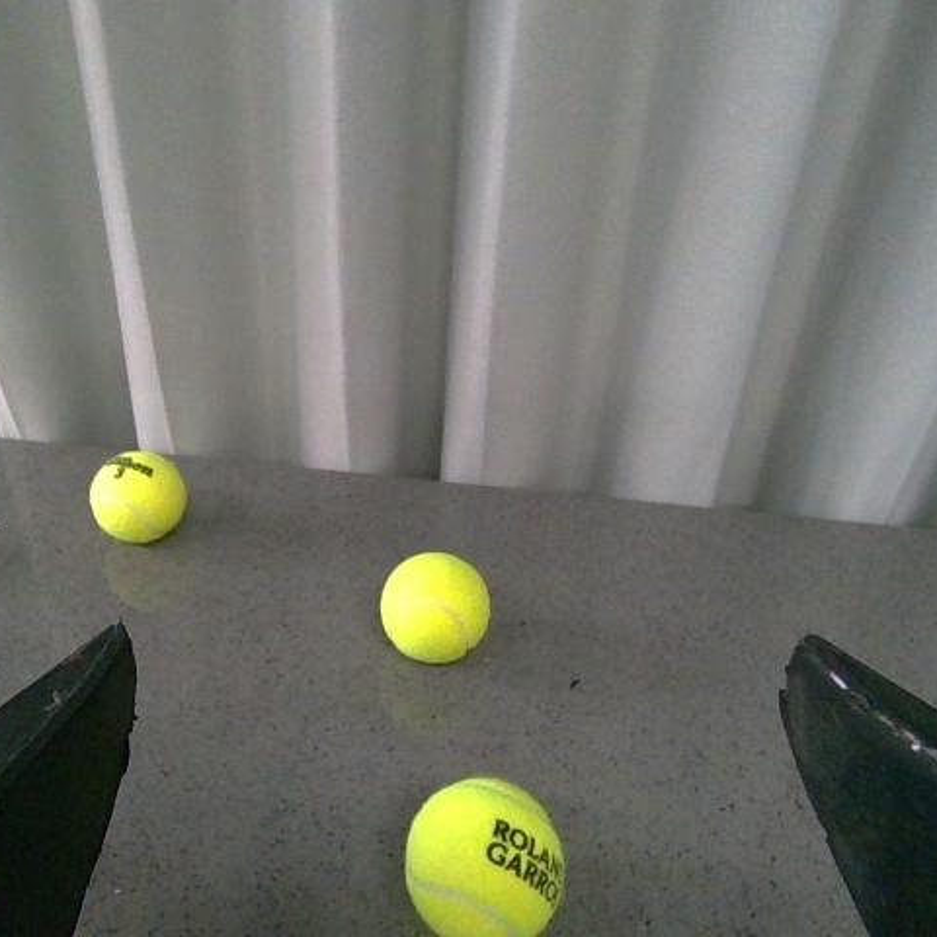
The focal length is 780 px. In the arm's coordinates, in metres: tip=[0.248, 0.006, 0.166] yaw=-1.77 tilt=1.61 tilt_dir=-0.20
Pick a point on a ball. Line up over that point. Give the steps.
Ball: pixel (483, 855)
Where the gripper would land: below the image
Error right in the image ~ 0.027 m
Error up in the image ~ 0.120 m
Image right, in the arm's axes = (cos(yaw), sin(yaw)) = (cos(-1.77), sin(-1.77)) = (-0.198, -0.980)
Image up, in the arm's axes = (-sin(yaw), cos(yaw)) = (0.980, -0.198)
Move = error right * image right + error up * image up = 0.027 * (-0.198, -0.980) + 0.120 * (0.980, -0.198) = (0.112, -0.050) m
New position = tip + move = (0.248, 0.006) + (0.112, -0.050) = (0.360, -0.044) m
Length of the move = sqrt(0.112**2 + (-0.050)**2) = 0.123 m
Lined up to begin with (within 0.02 m)? 0.123 >= 0.02, so no
